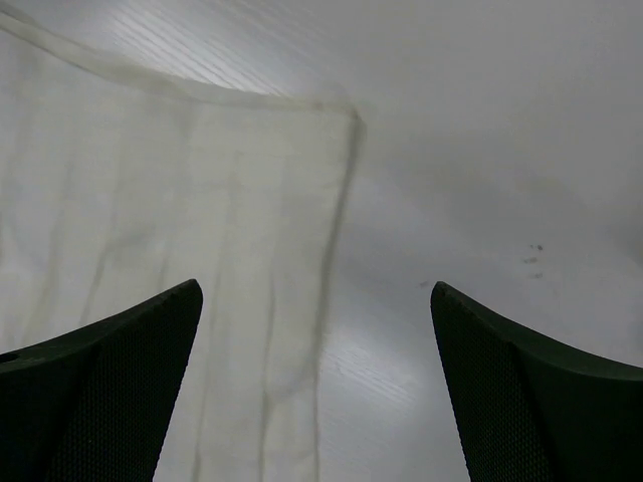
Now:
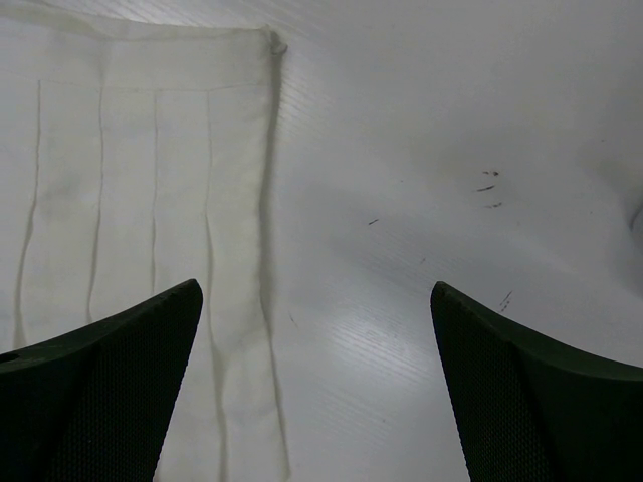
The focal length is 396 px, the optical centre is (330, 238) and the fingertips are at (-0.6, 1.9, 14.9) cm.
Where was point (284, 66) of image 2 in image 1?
[360, 145]
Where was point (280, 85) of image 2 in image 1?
[355, 159]
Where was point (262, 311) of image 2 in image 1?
[313, 362]
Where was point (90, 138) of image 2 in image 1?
[167, 191]
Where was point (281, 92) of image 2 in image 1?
[355, 166]
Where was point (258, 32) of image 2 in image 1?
[340, 108]
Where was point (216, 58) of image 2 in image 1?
[298, 128]
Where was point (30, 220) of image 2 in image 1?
[100, 266]
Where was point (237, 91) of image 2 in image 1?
[314, 160]
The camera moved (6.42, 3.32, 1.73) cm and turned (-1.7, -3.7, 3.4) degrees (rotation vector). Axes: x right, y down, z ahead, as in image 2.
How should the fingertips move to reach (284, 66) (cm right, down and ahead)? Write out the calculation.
Match in image 1: (360, 145)
Lens distortion: small
Corrected for the turn = (360, 145) rotated by (1.7, 3.7, -3.4) degrees = (380, 129)
Shift in x = 380 - 284 = 96 px
Pixels from centre = 380 - 330 = 50 px
Depth = (focal length * move right - pixels from centre * move ahead) / shift = (396 * 6.42 - 50 * 1.73) / 96 = (2542.32 - 86.5) / 96 = 2455.82 / 96 = 25.6 cm
Right of the camera = (x - centre x) * depth / focal length = (284 - 330) * 25.6 / 396 = -3.0 cm
Down from the camera = (y - centre y) * depth / focal length = (66 - 238) * 25.6 / 396 = -11.1 cm
From the fingertips = (right, down, depth) - fingertips = (-3.0, -11.1, 25.6) - (-0.6, 1.9, 14.9) = (-2.4, -13.0, 10.7) cm
Is that point where the fingertips would close? no
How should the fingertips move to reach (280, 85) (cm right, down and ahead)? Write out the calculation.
Match in image 1: (355, 159)
Lens distortion: small
Corrected for the turn = (355, 159) rotated by (1.7, 3.7, -3.4) degrees = (376, 144)
Shift in x = 376 - 280 = 96 px
Pixels from centre = 376 - 330 = 46 px
Depth = (focal length * move right - pixels from centre * move ahead) / shift = (396 * 6.42 - 46 * 1.73) / 96 = (2542.32 - 79.58) / 96 = 2462.74 / 96 = 25.7 cm
Right of the camera = (x - centre x) * depth / focal length = (280 - 330) * 25.7 / 396 = -3.2 cm
Down from the camera = (y - centre y) * depth / focal length = (85 - 238) * 25.7 / 396 = -9.9 cm
From the fingertips = (right, down, depth) - fingertips = (-3.2, -9.9, 25.7) - (-0.6, 1.9, 14.9) = (-2.6, -11.8, 10.8) cm
Is that point where the fingertips would close? no
